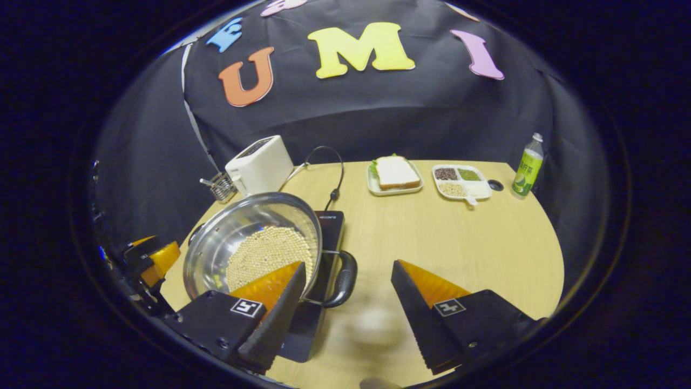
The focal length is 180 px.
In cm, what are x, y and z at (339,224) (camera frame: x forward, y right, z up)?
(33.4, -1.3, -5.6)

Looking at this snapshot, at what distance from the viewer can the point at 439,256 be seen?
0.285m

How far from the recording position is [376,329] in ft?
0.653

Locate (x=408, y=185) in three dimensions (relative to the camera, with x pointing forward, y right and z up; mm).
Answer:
(431, 161, 42)

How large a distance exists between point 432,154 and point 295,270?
0.707 m

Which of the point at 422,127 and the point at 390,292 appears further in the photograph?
the point at 422,127

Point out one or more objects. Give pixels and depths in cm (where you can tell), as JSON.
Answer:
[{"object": "black induction cooktop", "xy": [329, 226], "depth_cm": 33.3}, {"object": "black cord", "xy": [334, 194]}, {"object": "green bottle", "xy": [526, 164]}, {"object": "steel pot", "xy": [216, 242], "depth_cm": 26.9}, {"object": "sandwich plate", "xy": [395, 174], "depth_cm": 45.7}, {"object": "wooden table", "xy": [459, 242], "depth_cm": 29.3}]

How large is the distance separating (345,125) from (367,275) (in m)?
0.591

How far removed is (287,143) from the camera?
0.707 metres

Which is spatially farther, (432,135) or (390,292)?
(432,135)

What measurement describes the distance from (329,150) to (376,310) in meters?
0.645

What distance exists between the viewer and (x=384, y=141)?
2.125ft

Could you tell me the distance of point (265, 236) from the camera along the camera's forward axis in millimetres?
307

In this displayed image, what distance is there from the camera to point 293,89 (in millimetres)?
534

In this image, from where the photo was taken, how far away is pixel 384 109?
55.6 cm

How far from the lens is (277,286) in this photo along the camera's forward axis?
0.330 ft

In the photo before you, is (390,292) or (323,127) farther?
(323,127)

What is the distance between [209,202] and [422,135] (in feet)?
3.215
